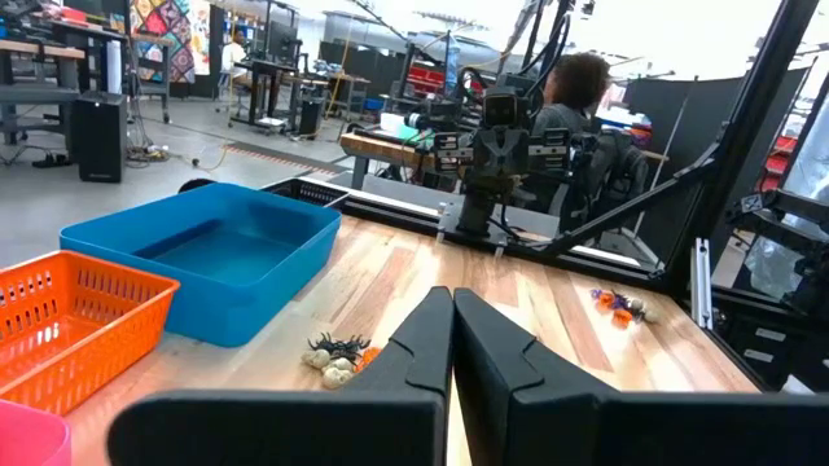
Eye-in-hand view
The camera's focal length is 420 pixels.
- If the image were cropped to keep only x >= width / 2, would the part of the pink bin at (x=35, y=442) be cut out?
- Yes
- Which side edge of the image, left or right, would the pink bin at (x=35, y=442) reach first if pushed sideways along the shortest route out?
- Left
